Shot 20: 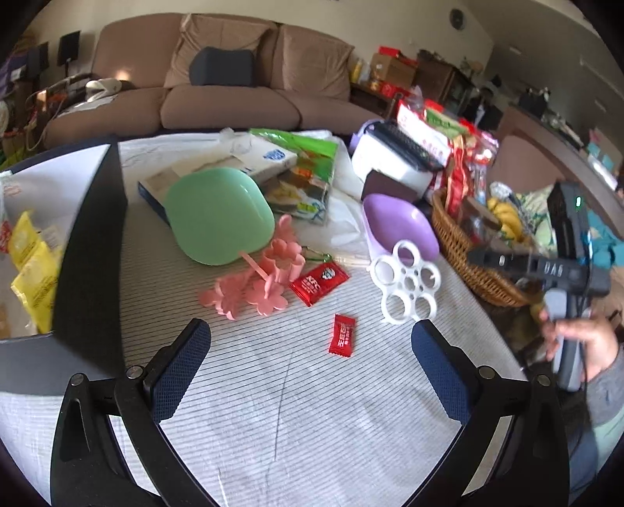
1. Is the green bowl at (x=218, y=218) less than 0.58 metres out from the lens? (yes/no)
Yes.
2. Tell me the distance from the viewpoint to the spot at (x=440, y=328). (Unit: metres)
0.289 metres.
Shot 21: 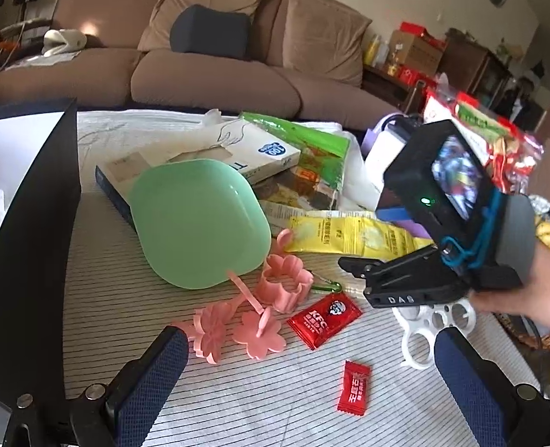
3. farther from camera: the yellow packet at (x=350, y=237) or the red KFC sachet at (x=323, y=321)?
The yellow packet.
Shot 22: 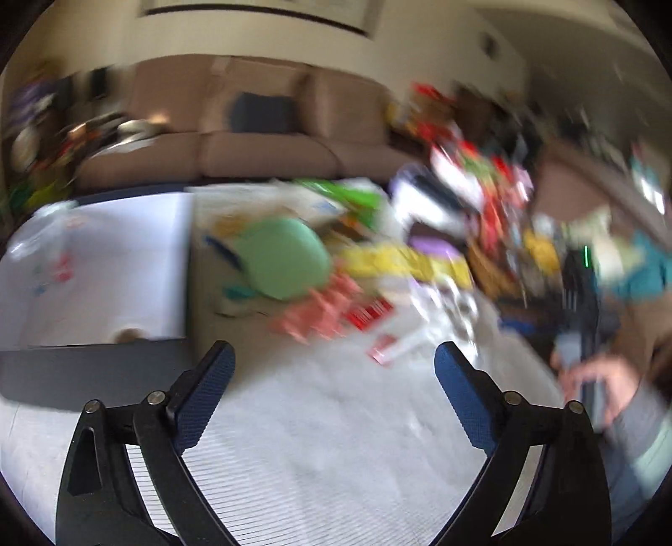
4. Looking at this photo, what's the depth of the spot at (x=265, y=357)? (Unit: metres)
0.277 metres.
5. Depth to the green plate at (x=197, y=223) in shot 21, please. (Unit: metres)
0.278 metres.
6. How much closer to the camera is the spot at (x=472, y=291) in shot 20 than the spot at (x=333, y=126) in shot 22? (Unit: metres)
1.121 metres.
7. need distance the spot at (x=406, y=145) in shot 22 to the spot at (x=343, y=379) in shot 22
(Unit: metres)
1.743 metres.
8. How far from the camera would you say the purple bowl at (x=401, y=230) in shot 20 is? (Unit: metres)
0.378 metres.
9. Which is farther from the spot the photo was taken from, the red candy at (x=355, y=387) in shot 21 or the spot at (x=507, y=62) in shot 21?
The spot at (x=507, y=62) in shot 21.
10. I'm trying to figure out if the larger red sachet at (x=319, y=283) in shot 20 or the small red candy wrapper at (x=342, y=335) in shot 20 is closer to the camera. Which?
The small red candy wrapper.
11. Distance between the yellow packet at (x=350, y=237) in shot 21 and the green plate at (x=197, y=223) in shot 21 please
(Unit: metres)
0.166 metres.
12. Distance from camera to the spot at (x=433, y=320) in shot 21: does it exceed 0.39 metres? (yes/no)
No.
